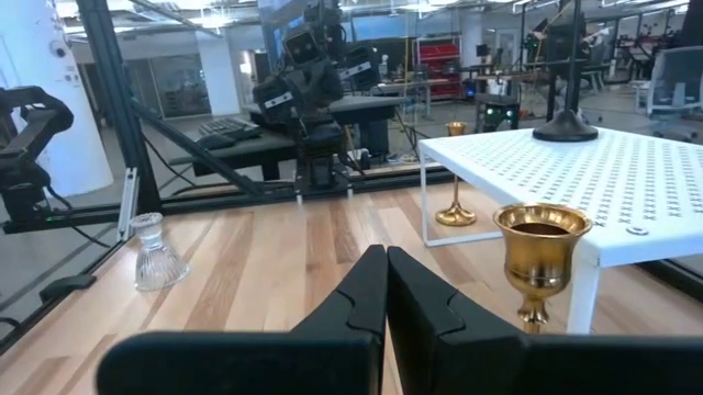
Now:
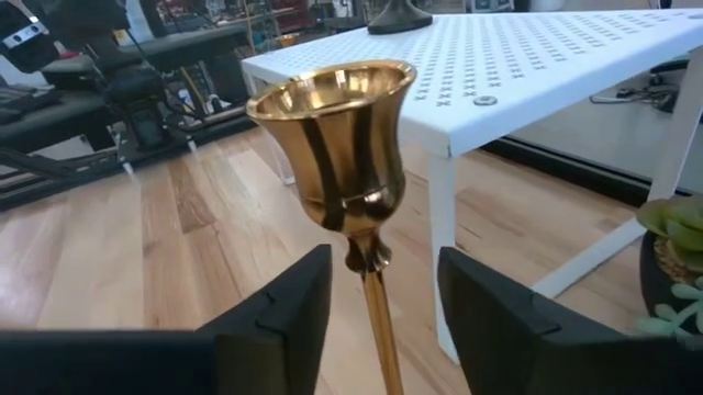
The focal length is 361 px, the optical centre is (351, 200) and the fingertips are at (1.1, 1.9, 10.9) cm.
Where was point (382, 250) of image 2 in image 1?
[544, 313]
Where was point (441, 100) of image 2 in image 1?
[597, 220]
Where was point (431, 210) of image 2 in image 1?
[572, 300]
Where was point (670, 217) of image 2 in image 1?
out of view
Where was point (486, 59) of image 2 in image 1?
[646, 190]
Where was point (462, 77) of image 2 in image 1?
[620, 203]
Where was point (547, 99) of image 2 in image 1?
[698, 241]
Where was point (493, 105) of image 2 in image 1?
[644, 236]
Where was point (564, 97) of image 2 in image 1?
out of view
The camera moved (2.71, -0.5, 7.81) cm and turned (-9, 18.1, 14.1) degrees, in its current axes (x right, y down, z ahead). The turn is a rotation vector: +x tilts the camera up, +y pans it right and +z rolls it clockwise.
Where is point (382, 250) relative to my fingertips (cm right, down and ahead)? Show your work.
Same point in image 1: (544, 313)
Lens distortion: small
Without the rotation = (544, 313) rotated by (9, -18.1, -14.1) degrees = (424, 214)
Parallax in x = 424 - 382 = 42 px
Pixels from centre = 424 - 351 = 73 px
Depth = (focal length * move right - pixels from centre * move ahead) / parallax = (361 * 2.71 - 73 * 7.81) / 42 = (978.31 - 570.13) / 42 = 408.18 / 42 = 9.7 cm
Right of the camera = (x - centre x) * depth / focal length = (382 - 351) * 9.7 / 361 = 0.8 cm
Down from the camera = (y - centre y) * depth / focal length = (250 - 200) * 9.7 / 361 = 1.3 cm
From the fingertips = (right, down, depth) - fingertips = (0.8, 1.3, 9.7) - (1.1, 1.9, 10.9) = (-0.3, -0.6, -1.2) cm
Between the fingers? yes
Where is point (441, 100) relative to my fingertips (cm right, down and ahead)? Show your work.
Same point in image 1: (597, 220)
Lens distortion: small
Without the rotation = (597, 220) rotated by (9, -18.1, -14.1) degrees = (450, 124)
Parallax in y = 124 - 100 = 24 px
Pixels from centre = 124 - 200 = -76 px
Depth = (focal length * move down - pixels from centre * move ahead) / parallax = (361 * (-0.5) - (-76) * 7.81) / 24 = (-180.5 - (-593.56)) / 24 = 413.06 / 24 = 17.2 cm
Right of the camera = (x - centre x) * depth / focal length = (441 - 351) * 17.2 / 361 = 4.3 cm
Down from the camera = (y - centre y) * depth / focal length = (100 - 200) * 17.2 / 361 = -4.8 cm
From the fingertips = (right, down, depth) - fingertips = (4.3, -4.8, 17.2) - (1.1, 1.9, 10.9) = (3.2, -6.7, 6.3) cm
Between the fingers? no
